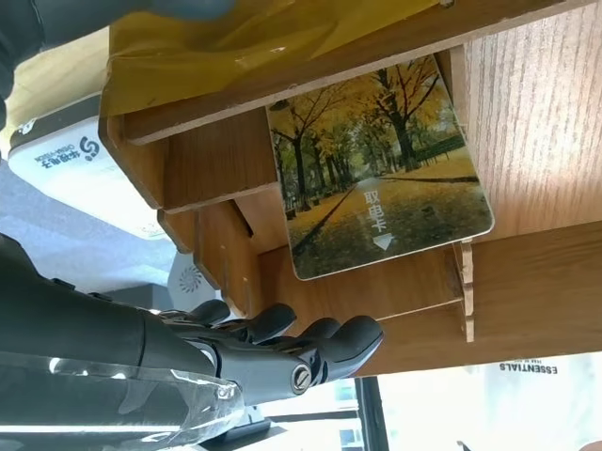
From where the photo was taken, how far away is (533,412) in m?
0.706

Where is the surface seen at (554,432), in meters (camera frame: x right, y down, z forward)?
(0.416, 0.343, 0.690)

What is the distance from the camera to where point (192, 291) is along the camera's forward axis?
50.86 inches

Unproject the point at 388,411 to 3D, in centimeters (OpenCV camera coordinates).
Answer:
(66.1, 141.3, 309.9)

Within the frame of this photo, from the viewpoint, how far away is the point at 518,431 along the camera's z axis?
2.321ft

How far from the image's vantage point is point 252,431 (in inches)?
46.01

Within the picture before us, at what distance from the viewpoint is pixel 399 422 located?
10.029ft

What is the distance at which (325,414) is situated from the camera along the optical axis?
321.4 centimetres

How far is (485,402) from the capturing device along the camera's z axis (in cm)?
73.4

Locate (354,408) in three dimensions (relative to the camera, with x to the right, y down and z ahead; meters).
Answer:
(0.414, 1.448, 3.209)

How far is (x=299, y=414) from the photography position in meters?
3.244

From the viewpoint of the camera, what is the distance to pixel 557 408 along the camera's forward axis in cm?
69.6
